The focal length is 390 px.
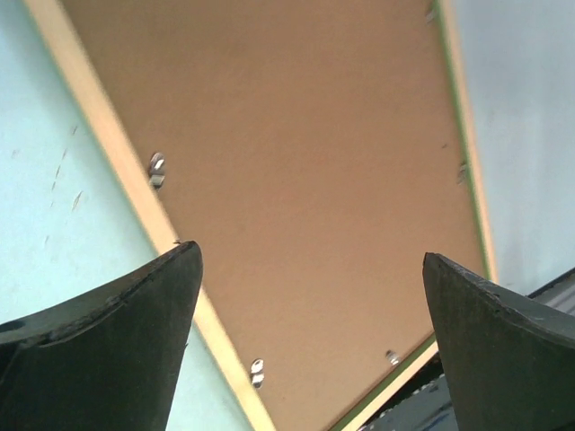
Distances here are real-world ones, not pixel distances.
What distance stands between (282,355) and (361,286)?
0.10 meters

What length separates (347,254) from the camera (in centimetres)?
34.7

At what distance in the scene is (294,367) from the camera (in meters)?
0.34

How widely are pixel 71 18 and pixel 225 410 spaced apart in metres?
0.29

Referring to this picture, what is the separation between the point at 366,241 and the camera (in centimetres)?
35.7

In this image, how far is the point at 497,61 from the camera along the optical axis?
43.7cm

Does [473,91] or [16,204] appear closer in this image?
[16,204]

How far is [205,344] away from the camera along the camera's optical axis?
294mm

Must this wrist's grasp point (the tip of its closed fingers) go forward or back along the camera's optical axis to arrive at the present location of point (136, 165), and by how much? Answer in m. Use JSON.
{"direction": "forward", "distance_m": 0.098}

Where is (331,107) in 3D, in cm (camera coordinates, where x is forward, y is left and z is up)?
(31.7, -3.7, 8.9)

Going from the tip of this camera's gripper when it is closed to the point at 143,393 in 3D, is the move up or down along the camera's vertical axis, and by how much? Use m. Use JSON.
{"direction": "down", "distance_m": 0.028}

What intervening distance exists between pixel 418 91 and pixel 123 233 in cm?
28.9

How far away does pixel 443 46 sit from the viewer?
0.37 m

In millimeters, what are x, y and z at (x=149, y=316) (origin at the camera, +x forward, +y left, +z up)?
(107, 37, -27)

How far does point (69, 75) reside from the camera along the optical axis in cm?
22.2

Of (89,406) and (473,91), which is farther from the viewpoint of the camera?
(473,91)

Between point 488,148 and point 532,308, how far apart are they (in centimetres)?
42.2

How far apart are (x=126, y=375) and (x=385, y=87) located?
32.0 cm

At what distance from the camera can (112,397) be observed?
0.290 ft

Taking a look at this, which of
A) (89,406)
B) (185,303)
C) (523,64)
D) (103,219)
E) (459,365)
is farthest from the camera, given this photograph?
(523,64)

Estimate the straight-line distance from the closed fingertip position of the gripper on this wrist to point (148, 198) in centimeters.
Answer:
14.6

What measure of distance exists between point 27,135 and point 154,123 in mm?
68

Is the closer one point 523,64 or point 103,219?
point 103,219

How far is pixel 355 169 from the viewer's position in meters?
0.34

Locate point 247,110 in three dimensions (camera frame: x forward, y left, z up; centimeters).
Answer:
(28.3, 2.8, 7.6)

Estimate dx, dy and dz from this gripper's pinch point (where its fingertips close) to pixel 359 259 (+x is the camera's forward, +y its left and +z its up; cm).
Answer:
(20.6, -5.9, -2.3)

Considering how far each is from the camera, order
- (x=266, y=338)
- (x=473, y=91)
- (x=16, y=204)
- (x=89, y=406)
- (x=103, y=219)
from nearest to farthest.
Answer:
1. (x=89, y=406)
2. (x=16, y=204)
3. (x=103, y=219)
4. (x=266, y=338)
5. (x=473, y=91)
